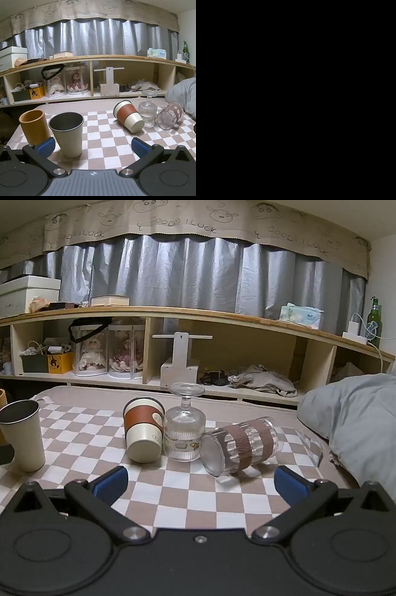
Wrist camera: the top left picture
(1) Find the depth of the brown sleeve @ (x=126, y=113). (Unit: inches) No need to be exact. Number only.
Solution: 15
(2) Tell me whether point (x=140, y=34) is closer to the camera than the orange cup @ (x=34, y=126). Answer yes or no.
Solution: no
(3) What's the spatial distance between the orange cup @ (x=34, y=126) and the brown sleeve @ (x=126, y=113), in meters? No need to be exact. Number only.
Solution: 0.28
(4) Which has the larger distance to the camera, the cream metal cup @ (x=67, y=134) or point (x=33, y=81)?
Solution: point (x=33, y=81)
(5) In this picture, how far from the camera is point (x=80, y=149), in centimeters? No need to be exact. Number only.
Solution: 27
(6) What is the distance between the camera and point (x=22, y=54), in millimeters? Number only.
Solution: 795
